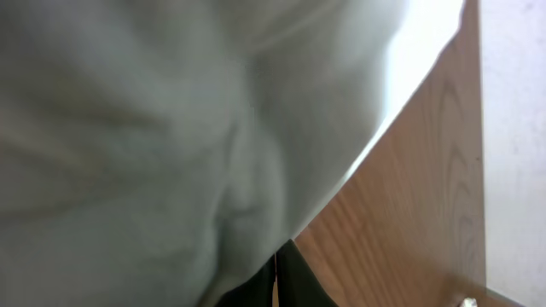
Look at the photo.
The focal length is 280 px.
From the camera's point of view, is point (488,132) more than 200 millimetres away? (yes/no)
Yes.
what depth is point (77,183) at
106 millimetres.
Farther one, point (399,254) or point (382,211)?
Point (399,254).
